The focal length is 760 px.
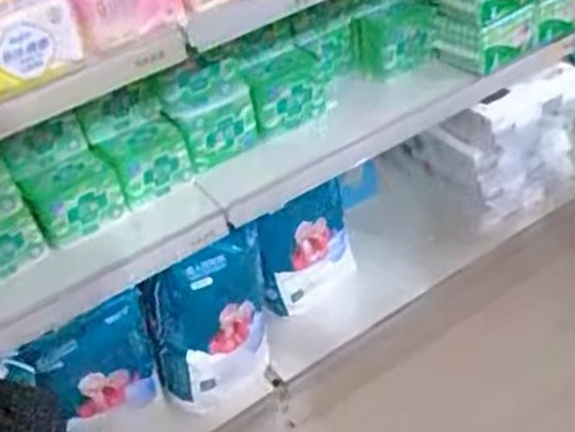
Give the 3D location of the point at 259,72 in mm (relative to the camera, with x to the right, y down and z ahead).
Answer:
(-51, -256, 1349)

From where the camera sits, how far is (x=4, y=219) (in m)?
1.18

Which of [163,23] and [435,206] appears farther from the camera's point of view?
[435,206]

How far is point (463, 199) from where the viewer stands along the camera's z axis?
166.5 cm

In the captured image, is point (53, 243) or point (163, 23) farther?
point (53, 243)

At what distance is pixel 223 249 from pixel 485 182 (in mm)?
646

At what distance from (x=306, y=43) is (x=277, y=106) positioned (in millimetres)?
145

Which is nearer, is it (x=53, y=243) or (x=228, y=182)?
(x=53, y=243)

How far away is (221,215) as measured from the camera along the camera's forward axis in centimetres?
128.7

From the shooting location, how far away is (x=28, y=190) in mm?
1244

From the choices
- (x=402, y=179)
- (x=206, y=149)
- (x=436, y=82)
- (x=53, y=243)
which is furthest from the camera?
(x=402, y=179)

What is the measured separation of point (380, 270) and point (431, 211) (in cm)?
20.1

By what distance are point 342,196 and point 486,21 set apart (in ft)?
1.92

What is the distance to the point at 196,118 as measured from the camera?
131.2 cm

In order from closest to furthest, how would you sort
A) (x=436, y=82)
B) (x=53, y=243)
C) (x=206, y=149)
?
(x=53, y=243), (x=206, y=149), (x=436, y=82)

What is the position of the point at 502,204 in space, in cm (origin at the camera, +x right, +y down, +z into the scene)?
(47.0, -2.5, 166.2)

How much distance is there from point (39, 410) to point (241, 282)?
1152mm

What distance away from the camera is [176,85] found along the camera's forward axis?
4.162 feet

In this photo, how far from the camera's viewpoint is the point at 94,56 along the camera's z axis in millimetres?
999

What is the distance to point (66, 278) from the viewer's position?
132.1 centimetres

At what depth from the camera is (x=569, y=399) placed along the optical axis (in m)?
1.82

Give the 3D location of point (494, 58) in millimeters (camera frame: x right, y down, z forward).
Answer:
(385, -292, 1408)

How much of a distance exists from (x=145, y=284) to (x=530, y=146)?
2.687 ft
